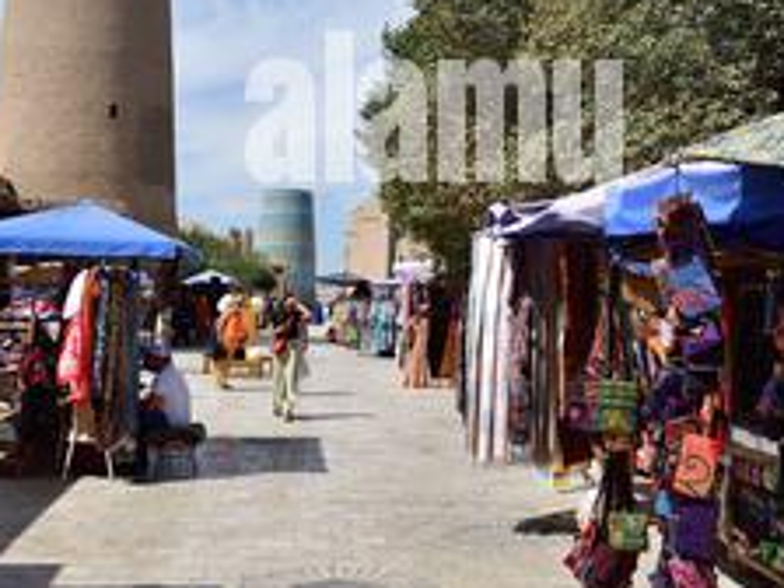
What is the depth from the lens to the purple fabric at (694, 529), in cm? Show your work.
Edge pixels: (695, 500), (696, 563)
Real size across the line of sight ≈ 25.0 cm
Size in the image = √((696 - 695)² + (563 - 500)²) = 63 px
Focal length ≈ 1230 px
Distance from the camera = focal length × real size / size in the image = 1230 × 25.0 / 63 = 488.1 cm
